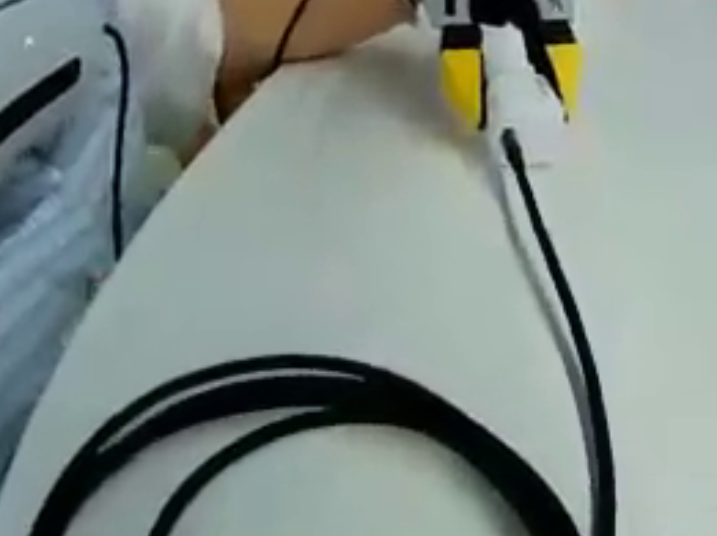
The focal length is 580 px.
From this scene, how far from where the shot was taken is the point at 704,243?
0.22 m

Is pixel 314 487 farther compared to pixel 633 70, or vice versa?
pixel 633 70

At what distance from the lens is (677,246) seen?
0.730ft

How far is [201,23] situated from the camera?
0.43 meters

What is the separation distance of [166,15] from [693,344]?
0.42 metres

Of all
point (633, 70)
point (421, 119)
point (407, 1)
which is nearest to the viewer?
point (421, 119)

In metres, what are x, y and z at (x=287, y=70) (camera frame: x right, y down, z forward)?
(-0.068, -0.159, 0.457)

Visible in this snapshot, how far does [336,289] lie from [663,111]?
0.29m

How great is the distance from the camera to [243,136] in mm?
346

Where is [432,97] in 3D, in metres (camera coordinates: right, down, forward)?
(0.043, -0.114, 0.379)

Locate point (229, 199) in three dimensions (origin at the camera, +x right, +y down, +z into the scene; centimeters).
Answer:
(-6.5, -3.4, 28.0)

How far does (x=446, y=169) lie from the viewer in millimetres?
287

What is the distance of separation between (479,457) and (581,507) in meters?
0.03

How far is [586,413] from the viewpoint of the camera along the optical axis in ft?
0.51

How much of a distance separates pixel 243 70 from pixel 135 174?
0.18 meters

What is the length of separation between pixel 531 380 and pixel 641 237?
0.338 feet

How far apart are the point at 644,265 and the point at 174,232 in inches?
8.13

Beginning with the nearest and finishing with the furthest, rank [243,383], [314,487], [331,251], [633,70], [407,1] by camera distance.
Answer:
[314,487] → [243,383] → [331,251] → [407,1] → [633,70]

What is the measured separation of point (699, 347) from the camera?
6.74 inches

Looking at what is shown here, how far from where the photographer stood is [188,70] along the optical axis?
1.431 ft

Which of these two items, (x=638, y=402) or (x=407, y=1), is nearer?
(x=638, y=402)

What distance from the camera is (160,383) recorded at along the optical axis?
0.603 feet

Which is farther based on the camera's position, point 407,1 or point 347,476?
point 407,1
